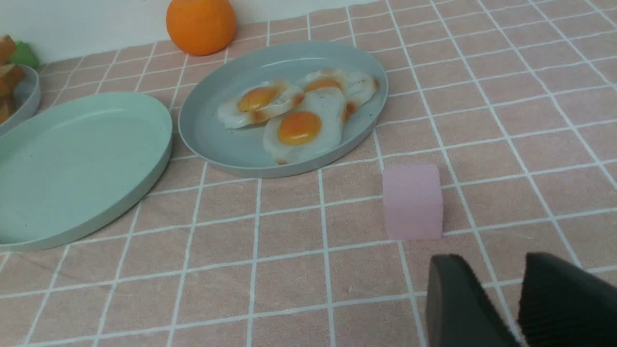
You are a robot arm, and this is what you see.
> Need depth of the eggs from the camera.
41.2 centimeters
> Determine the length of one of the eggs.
9.2 centimeters
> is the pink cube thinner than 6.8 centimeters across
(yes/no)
yes
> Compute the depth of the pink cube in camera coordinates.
30.2 centimeters
